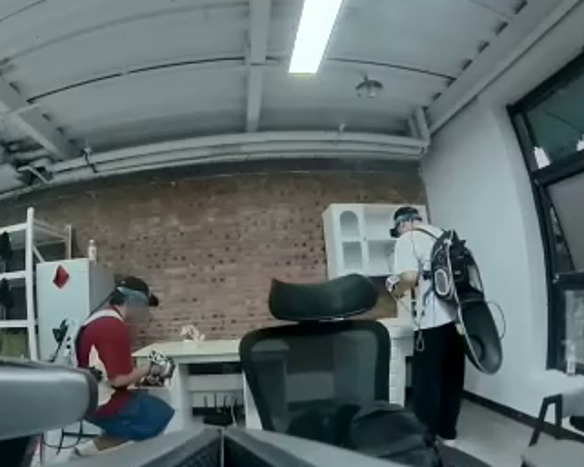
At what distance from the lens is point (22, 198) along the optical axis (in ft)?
7.217

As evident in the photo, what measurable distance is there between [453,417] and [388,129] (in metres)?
2.811

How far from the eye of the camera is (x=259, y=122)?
9.007 ft

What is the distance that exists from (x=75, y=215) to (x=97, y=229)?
0.327 metres

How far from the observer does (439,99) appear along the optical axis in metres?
2.591

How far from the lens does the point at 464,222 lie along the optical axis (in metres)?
2.547

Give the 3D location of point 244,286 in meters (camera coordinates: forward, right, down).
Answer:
(2.473, -0.428, 0.482)

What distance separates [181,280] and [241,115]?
1.682m

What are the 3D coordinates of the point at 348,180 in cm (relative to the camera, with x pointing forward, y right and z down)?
(291.3, 57.8, -54.0)

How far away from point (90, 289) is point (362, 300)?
1.923 meters

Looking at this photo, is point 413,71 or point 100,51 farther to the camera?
point 413,71

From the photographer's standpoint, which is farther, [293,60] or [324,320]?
[293,60]

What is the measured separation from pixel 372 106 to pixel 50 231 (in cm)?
326.6

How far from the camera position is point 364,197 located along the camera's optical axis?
2903 mm

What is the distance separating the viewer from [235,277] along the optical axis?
2.474 m

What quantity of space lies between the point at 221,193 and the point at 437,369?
2.278 m

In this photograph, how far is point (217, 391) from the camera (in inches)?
83.27

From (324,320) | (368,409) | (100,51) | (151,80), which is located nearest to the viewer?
(368,409)

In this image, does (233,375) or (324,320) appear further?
(233,375)

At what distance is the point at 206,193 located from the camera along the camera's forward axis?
8.536ft

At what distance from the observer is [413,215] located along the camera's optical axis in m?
1.967

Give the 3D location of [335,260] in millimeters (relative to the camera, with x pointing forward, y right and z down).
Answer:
(2427, 381, 230)

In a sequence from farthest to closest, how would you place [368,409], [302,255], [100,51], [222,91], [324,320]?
[302,255], [222,91], [100,51], [324,320], [368,409]
